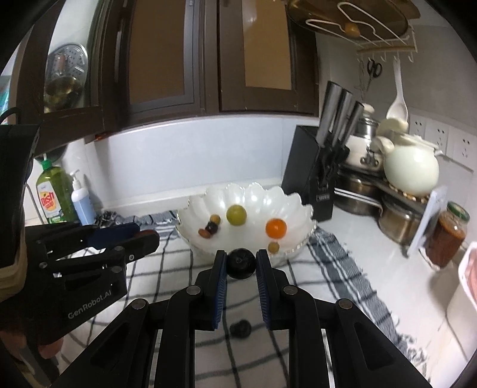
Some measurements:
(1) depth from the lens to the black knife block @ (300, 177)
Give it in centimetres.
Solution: The black knife block @ (300, 177) appears at a camera distance of 42.3 cm.
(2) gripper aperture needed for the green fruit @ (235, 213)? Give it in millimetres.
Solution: The breadth of the green fruit @ (235, 213) is about 46 mm.
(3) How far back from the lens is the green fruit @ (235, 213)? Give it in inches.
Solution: Measured from the camera, the green fruit @ (235, 213) is 16.4 in away.
